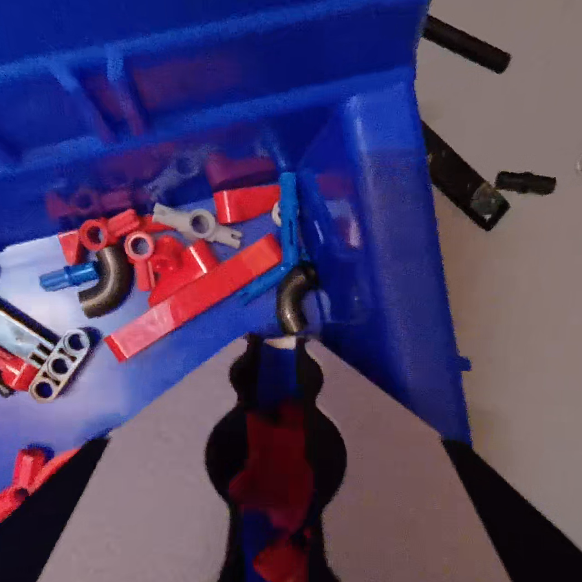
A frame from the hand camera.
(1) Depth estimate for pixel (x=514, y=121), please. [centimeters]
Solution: about 16.4 centimeters
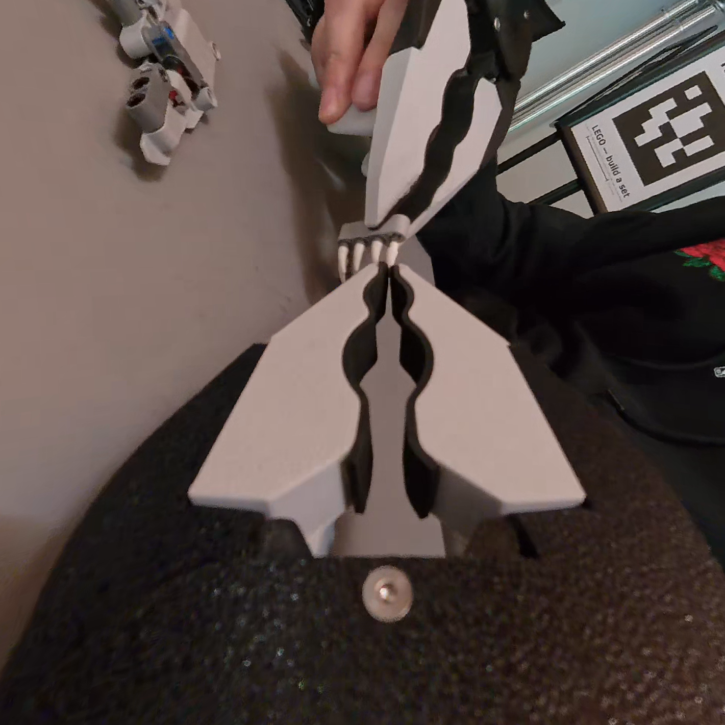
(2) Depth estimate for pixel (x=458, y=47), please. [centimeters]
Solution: about 14.9 centimeters
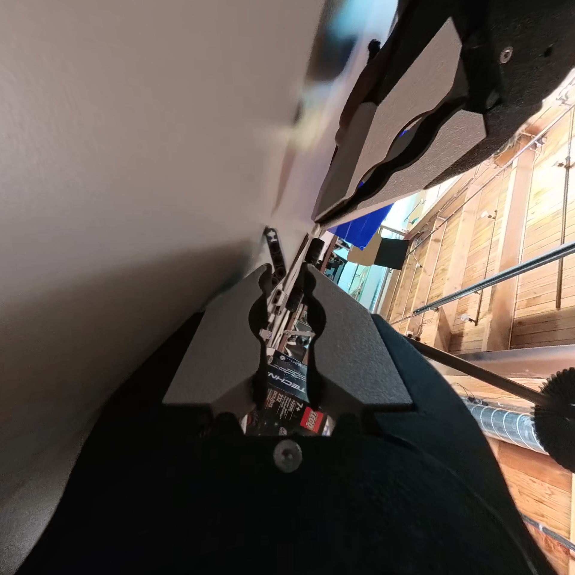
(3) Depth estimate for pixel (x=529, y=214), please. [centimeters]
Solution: about 382.0 centimeters
